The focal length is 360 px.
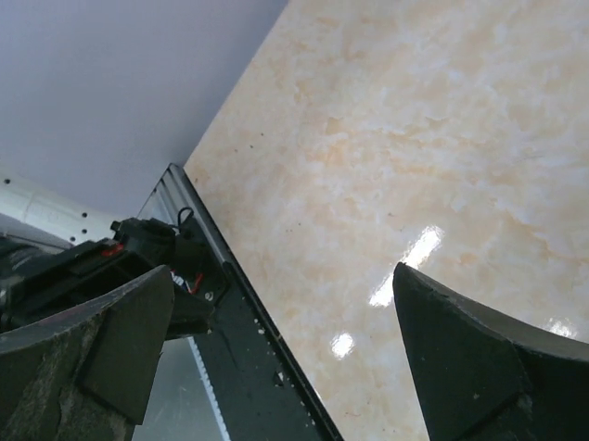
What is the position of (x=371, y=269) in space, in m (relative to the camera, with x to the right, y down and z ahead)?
(0.083, 0.052, 0.390)

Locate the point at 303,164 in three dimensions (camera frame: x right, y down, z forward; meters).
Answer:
(0.013, -0.080, 0.518)

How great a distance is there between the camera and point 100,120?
27.92 inches

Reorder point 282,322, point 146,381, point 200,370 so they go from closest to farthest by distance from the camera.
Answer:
point 146,381 < point 282,322 < point 200,370

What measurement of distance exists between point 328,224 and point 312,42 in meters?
0.336

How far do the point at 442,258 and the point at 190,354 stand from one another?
39.9 centimetres

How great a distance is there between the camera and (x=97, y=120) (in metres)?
0.707

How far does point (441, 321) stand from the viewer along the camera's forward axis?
10.6 cm

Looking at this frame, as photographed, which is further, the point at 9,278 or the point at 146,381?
the point at 9,278

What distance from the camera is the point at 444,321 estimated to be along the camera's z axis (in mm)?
104

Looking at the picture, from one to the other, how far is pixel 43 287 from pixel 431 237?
320mm

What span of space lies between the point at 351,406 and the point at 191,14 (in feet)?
2.311

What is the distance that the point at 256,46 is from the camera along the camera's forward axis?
766 millimetres

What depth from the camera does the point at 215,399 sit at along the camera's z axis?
480 mm

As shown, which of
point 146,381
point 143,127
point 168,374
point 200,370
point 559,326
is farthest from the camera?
point 143,127

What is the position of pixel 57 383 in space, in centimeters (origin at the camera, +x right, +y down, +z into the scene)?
(-5.4, 3.7, 8.1)

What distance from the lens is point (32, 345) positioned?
2.93 inches

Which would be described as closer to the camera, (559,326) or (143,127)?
(559,326)

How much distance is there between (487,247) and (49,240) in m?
0.826

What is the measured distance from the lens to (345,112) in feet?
1.619

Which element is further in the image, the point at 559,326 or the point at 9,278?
the point at 559,326

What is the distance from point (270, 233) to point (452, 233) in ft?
0.837

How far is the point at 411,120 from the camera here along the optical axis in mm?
417
